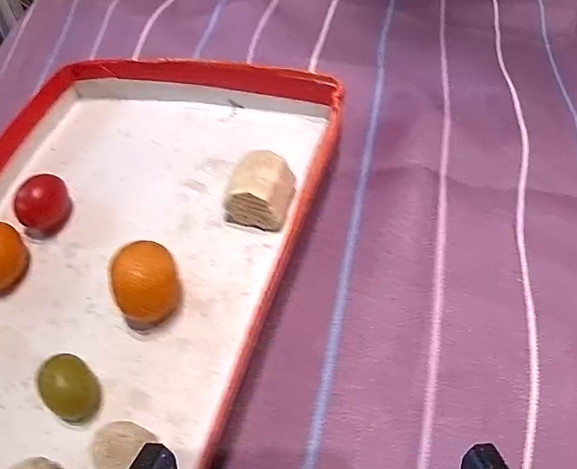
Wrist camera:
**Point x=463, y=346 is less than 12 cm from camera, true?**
no

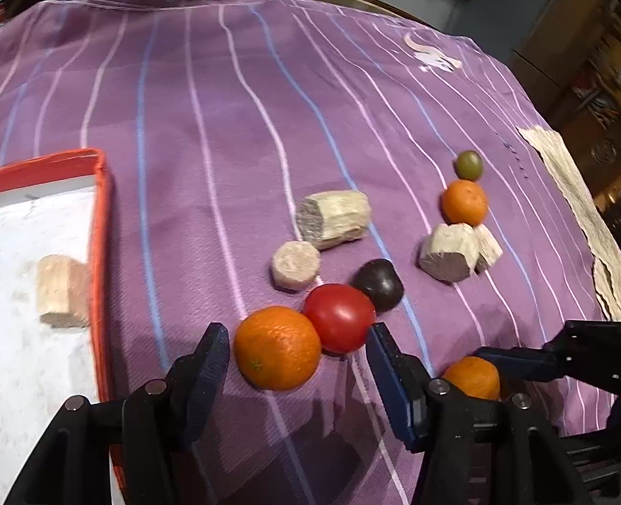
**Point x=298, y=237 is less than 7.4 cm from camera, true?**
no

